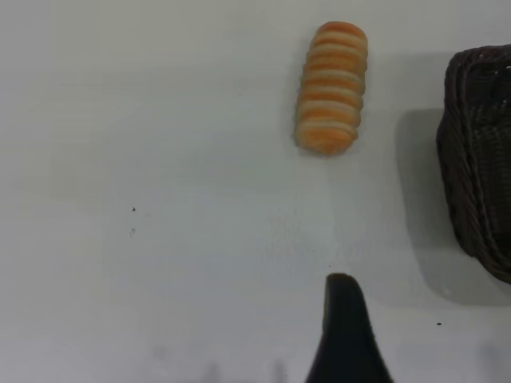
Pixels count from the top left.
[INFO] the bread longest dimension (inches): 5.3
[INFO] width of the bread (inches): 2.5
